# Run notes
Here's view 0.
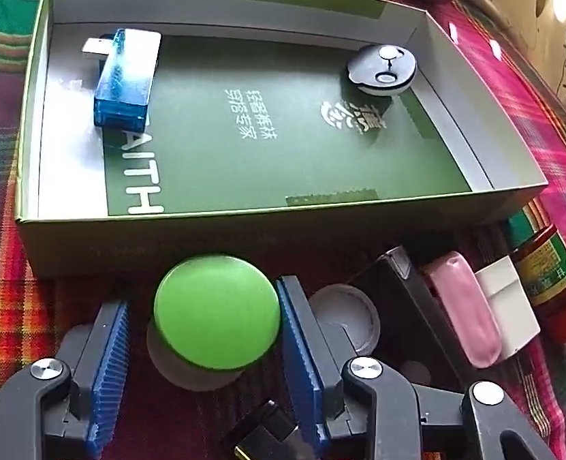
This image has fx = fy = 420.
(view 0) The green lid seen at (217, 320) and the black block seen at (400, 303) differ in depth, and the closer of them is the green lid.
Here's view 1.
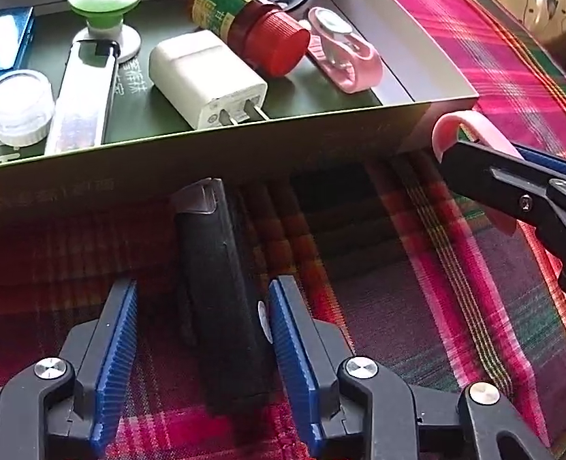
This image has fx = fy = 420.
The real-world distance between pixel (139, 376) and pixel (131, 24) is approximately 170 mm.
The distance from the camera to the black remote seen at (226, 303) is 112 mm.
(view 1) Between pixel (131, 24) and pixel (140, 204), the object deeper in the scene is pixel (131, 24).
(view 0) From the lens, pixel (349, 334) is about 130 mm away.
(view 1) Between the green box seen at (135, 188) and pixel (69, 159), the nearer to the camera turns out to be pixel (69, 159).
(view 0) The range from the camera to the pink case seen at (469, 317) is 146 mm.
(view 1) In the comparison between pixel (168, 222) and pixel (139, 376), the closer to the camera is pixel (139, 376).
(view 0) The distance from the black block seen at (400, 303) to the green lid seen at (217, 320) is 64 mm.
